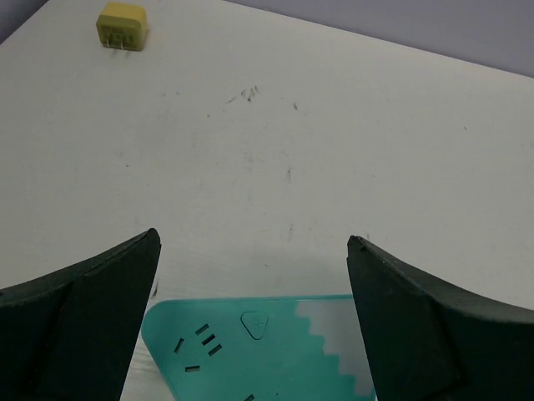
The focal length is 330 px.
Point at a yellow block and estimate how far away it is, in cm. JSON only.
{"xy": [122, 25], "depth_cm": 32.3}
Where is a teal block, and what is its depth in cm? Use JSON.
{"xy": [259, 351], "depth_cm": 17.2}
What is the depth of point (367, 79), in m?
0.388
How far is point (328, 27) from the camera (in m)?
0.437
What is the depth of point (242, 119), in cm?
31.7
